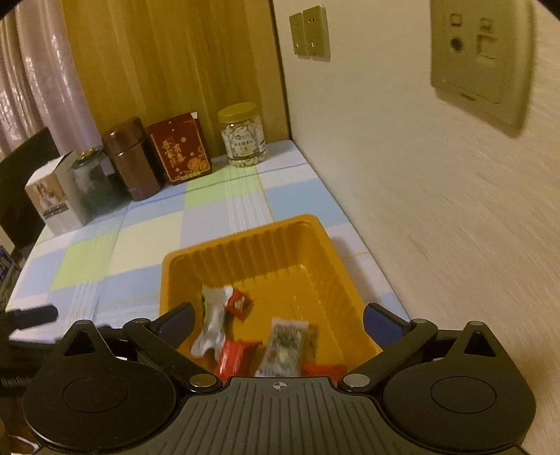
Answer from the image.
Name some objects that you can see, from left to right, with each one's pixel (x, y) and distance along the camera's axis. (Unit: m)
- jar with yellow lid: [93, 172]; 0.509 m
- brown metal canister: [131, 152]; 0.515 m
- curtain: [153, 61]; 0.459 m
- red box: [178, 141]; 0.531 m
- white plastic wrapper: [212, 335]; 0.284 m
- red snack packet: [236, 357]; 0.254 m
- red snack packet: [236, 305]; 0.317 m
- jar with yellow lid: [242, 134]; 0.548 m
- white plastic wrapper: [282, 357]; 0.249 m
- yellow plastic bin: [290, 268]; 0.368 m
- beige wall socket: [299, 44]; 0.371 m
- beige wall socket: [314, 50]; 0.325 m
- red snack packet: [335, 372]; 0.246 m

